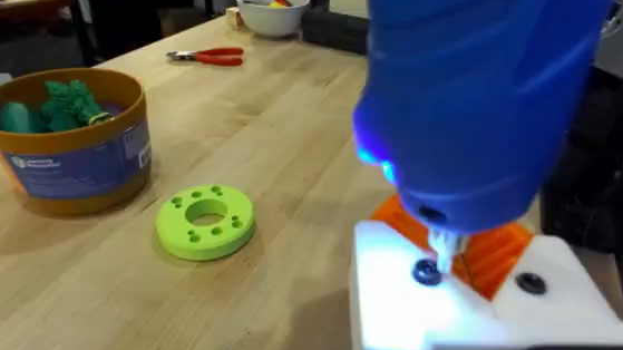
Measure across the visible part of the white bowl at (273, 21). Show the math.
Real size ≈ 12.4 cm
Edges: (240, 13), (302, 13)
Size in pixels = 302 − 240 = 62 px
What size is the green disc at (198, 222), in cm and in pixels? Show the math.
Real size ≈ 8.6 cm
Edges: (156, 222), (253, 222)
Size in pixels = 253 − 156 = 97 px
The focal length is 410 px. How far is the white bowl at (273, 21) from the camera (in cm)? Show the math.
Distance from the camera = focal length × real size ÷ size in pixels = 410 × 12.4 ÷ 62 = 82.0 cm
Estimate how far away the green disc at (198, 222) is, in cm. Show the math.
Distance from the camera = focal length × real size ÷ size in pixels = 410 × 8.6 ÷ 97 = 36.4 cm
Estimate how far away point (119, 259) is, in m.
0.354
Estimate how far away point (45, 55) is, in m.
2.839
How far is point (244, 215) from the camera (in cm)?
38.2
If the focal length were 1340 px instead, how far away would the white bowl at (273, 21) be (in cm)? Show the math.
Distance from the camera = focal length × real size ÷ size in pixels = 1340 × 12.4 ÷ 62 = 268.0 cm
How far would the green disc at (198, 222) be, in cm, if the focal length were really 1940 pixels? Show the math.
Distance from the camera = focal length × real size ÷ size in pixels = 1940 × 8.6 ÷ 97 = 172.0 cm
